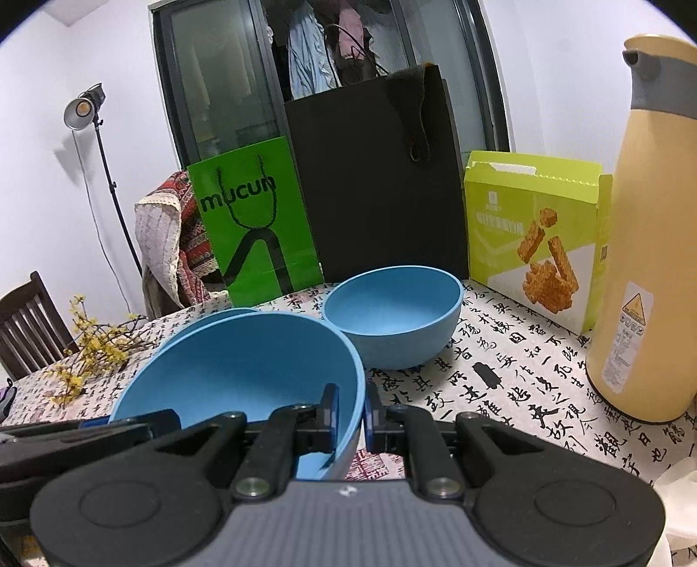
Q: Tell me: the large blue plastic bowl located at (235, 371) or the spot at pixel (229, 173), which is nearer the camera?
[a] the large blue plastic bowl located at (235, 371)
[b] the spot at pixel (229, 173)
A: a
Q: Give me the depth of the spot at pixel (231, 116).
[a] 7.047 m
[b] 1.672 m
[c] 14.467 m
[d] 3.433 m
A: b
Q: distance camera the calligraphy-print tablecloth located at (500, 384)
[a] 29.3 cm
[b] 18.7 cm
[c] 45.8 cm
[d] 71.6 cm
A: a
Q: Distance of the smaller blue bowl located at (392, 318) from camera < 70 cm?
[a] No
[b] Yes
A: b
